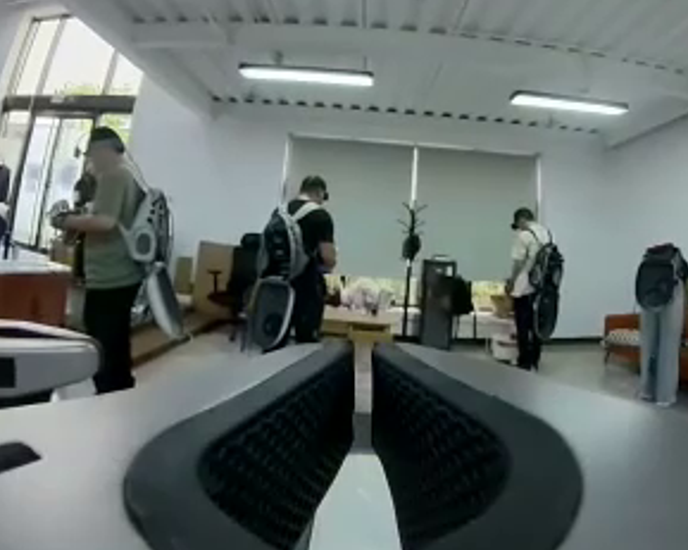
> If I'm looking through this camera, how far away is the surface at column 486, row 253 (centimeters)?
approximately 457.8 cm
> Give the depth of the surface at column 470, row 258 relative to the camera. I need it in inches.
approximately 181.0 in
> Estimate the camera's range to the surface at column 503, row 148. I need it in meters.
approximately 4.237 m
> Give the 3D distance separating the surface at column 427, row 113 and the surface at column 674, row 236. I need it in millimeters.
approximately 3297 mm
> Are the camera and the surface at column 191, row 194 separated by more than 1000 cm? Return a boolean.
false
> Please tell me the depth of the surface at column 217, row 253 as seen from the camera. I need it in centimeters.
approximately 446.7 cm
